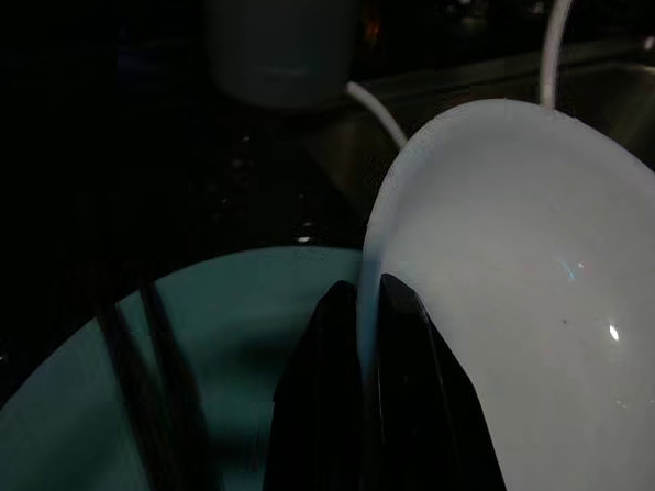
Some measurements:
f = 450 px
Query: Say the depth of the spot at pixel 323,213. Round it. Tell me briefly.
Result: 10 in, roughly.
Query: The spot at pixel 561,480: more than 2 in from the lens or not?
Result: yes
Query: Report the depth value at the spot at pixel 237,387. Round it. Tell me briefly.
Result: 6 in, roughly.
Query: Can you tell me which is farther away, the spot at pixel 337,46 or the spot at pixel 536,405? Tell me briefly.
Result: Probably the spot at pixel 337,46.
